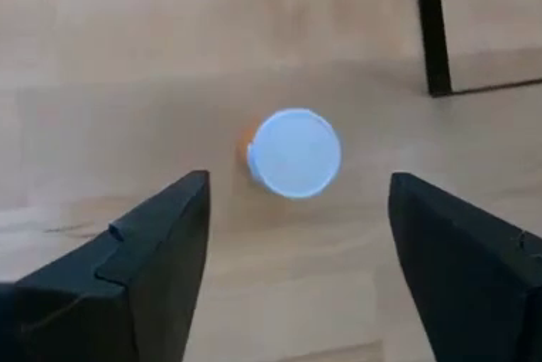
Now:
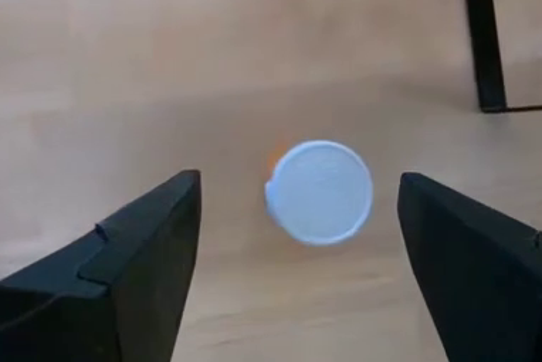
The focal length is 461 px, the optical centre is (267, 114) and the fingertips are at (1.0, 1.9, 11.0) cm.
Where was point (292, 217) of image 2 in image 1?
[269, 174]
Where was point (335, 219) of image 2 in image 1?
[307, 176]
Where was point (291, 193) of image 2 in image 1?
[270, 153]
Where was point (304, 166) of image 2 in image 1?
[281, 130]
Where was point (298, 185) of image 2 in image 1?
[276, 146]
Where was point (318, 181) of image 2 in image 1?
[293, 143]
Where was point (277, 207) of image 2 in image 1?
[257, 165]
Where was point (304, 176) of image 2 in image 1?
[281, 138]
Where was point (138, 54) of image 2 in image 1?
[121, 37]
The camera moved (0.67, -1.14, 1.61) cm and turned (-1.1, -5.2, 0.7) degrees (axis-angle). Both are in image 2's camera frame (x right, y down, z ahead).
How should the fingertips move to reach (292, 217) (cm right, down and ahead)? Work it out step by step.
Match in image 1: (269, 174)
Lens distortion: small
Without the rotation = (269, 174) rotated by (1.1, 5.2, -0.7) degrees = (312, 165)
Shift in y = 165 - 217 = -52 px
Pixels from centre = 165 - 114 = 51 px
Depth = (focal length · move down - pixels from centre · move ahead) / shift = (461 · (-1.14) - 51 · 1.61) / (-52) = (-525.54 - 82.11) / (-52) = -607.65 / (-52) = 11.7 cm
Right of the camera = (x - centre x) · depth / focal length = (292 - 267) · 11.7 / 461 = 0.6 cm
Down from the camera = (y - centre y) · depth / focal length = (217 - 114) · 11.7 / 461 = 2.6 cm
From the fingertips = (right, down, depth) - fingertips = (0.6, 2.6, 11.7) - (1.0, 1.9, 11.0) = (-0.4, 0.7, 0.7) cm
Would closing now pinch that exact spot? yes
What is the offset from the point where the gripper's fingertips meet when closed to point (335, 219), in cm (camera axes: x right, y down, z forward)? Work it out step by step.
Match in image 1: (307, 176)
Lens distortion: small
Without the rotation = (307, 176) rotated by (1.1, 5.2, -0.7) degrees = (350, 167)
Shift in y = 167 - 219 = -52 px
Pixels from centre = 167 - 114 = 53 px
Depth = (focal length · move down - pixels from centre · move ahead) / shift = (461 · (-1.14) - 53 · 1.61) / (-52) = (-525.54 - 85.33) / (-52) = -610.87 / (-52) = 11.7 cm
Right of the camera = (x - centre x) · depth / focal length = (335 - 267) · 11.7 / 461 = 1.7 cm
Down from the camera = (y - centre y) · depth / focal length = (219 - 114) · 11.7 / 461 = 2.7 cm
From the fingertips = (right, down, depth) - fingertips = (1.7, 2.7, 11.7) - (1.0, 1.9, 11.0) = (0.7, 0.8, 0.7) cm
Would closing now pinch that exact spot? maybe
